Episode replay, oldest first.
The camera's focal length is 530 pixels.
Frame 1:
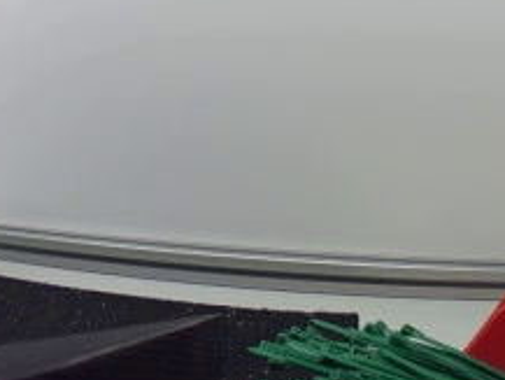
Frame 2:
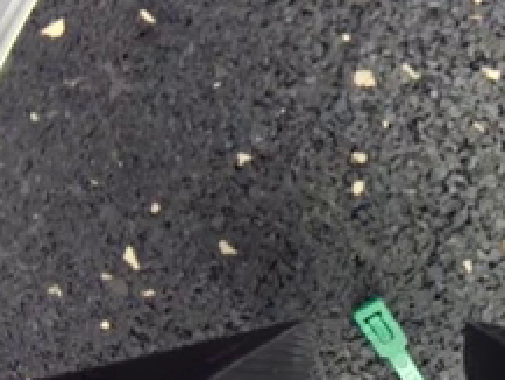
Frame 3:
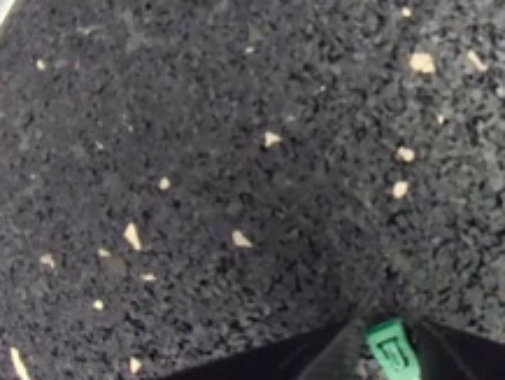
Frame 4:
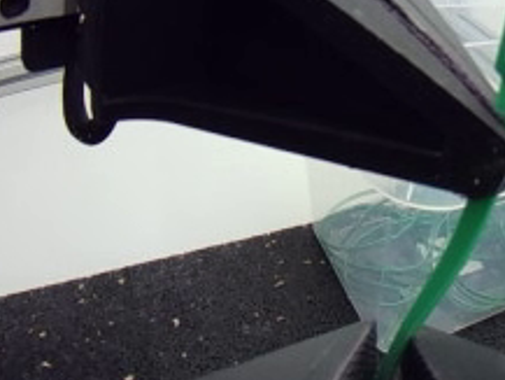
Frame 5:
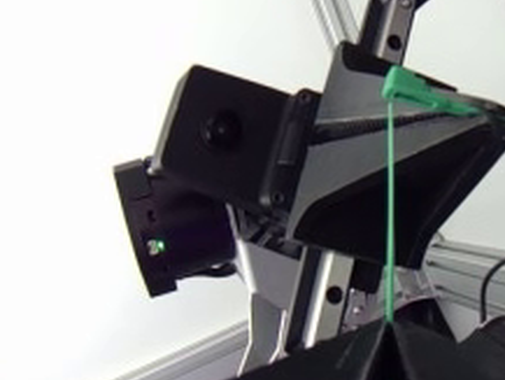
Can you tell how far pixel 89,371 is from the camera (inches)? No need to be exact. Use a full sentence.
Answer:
Pixel 89,371 is at a depth of 29 inches.
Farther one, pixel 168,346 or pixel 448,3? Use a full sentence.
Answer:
Of pixel 168,346 and pixel 448,3, the more distant from the viewpoint is pixel 168,346.
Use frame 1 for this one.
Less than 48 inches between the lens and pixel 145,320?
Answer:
Yes
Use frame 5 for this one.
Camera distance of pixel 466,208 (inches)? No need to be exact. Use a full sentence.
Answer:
Pixel 466,208 appears at a camera distance of 25 inches.
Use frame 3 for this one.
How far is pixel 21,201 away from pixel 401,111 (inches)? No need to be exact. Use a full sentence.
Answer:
The actual distance between pixel 21,201 and pixel 401,111 is close to 4 inches.
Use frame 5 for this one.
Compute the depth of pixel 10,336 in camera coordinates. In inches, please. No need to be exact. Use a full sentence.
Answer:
From the lens, pixel 10,336 is about 28 inches away.
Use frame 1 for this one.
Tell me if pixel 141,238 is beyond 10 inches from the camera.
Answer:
Yes
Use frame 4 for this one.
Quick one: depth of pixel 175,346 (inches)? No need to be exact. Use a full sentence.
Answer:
The distance from the camera to pixel 175,346 comes out to 14 inches.
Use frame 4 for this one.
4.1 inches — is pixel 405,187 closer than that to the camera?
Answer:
No
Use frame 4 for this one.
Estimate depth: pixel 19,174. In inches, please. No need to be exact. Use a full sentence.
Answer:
Pixel 19,174 appears at a camera distance of 20 inches.
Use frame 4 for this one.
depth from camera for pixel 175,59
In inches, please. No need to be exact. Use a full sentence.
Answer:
The depth of pixel 175,59 is 4 inches.
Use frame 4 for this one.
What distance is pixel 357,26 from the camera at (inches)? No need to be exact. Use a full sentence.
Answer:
The depth of pixel 357,26 is 3 inches.
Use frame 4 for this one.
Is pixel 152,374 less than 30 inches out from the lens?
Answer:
Yes
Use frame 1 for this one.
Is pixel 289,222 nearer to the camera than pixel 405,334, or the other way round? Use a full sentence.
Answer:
Comparing pixel 405,334 with pixel 289,222, the nearer to the camera is pixel 405,334.
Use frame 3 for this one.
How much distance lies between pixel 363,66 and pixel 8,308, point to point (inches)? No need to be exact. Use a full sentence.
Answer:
Measured in 3D, the distance from pixel 363,66 to pixel 8,308 is 4 inches.
